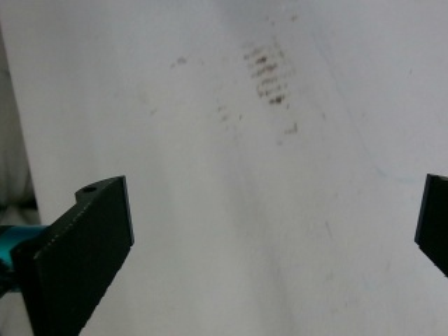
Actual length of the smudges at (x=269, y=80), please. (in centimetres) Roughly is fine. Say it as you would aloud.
Six centimetres.
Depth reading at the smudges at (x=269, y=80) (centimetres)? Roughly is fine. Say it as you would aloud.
Thirty centimetres.
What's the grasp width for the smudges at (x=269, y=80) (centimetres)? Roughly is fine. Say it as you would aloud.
Four centimetres.
